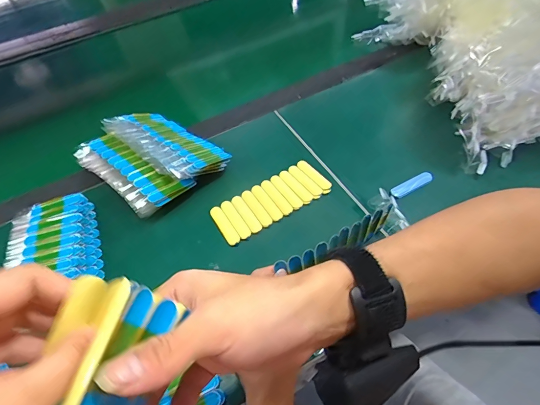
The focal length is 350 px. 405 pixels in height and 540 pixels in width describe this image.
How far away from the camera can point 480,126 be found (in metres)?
0.486

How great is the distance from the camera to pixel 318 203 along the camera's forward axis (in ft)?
1.503

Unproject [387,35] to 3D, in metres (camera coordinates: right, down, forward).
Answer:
(0.231, -0.328, 0.690)

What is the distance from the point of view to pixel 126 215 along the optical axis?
0.470 meters

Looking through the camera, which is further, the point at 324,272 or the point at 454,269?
the point at 454,269

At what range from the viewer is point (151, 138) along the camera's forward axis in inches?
18.85

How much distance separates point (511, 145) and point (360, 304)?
0.417 metres

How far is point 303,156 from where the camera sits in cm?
50.9

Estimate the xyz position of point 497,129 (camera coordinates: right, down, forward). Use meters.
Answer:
(0.329, -0.106, 0.508)

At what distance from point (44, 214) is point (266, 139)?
317 mm

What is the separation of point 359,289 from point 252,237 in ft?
0.794

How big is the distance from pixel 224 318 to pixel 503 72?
17.52 inches

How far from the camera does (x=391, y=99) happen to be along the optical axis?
1.994 ft

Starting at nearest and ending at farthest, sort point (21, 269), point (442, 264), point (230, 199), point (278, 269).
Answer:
point (21, 269)
point (442, 264)
point (278, 269)
point (230, 199)

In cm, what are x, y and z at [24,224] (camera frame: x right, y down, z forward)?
(-30.2, 2.7, 43.3)

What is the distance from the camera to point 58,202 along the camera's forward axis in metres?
0.446

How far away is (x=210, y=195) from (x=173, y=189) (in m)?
0.050

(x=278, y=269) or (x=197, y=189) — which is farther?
(x=197, y=189)

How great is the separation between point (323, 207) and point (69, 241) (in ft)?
1.013

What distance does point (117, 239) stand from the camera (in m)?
0.451

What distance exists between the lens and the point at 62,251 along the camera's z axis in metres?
0.401

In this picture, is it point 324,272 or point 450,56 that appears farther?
point 450,56

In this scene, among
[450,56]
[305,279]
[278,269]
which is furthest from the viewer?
[450,56]
